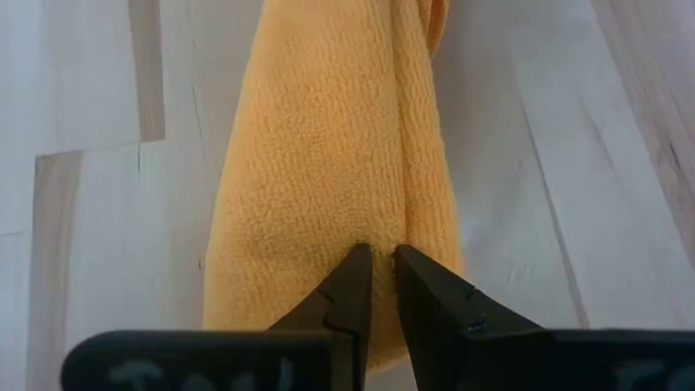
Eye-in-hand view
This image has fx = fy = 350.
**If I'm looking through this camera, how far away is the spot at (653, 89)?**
16.0cm

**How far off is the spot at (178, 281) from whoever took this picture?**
12.4cm

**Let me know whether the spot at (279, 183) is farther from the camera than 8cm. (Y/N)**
Y

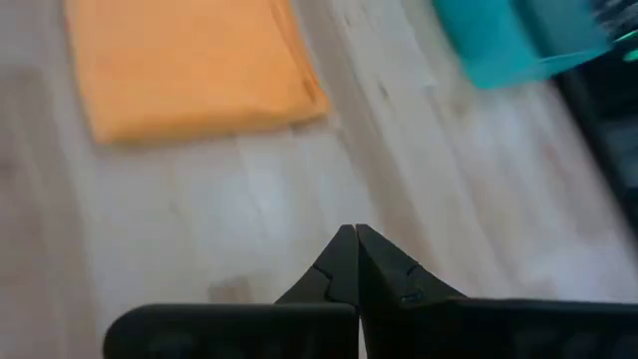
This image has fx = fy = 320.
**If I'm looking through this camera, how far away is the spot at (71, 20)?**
19.1cm

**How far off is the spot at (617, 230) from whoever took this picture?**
40.9cm

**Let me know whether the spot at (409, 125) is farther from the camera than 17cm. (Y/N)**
Y

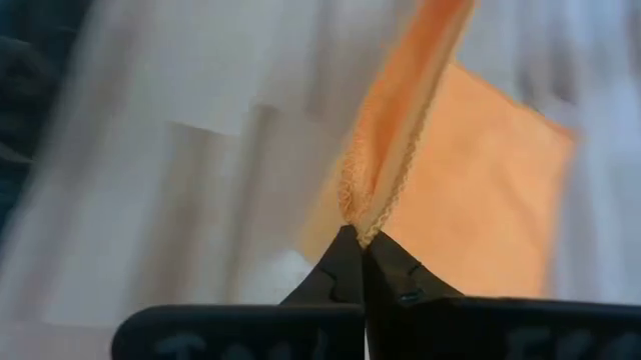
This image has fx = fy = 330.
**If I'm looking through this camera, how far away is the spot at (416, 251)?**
21.6cm

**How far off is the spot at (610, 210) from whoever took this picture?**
29.7cm

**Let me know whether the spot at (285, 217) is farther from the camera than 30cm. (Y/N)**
N

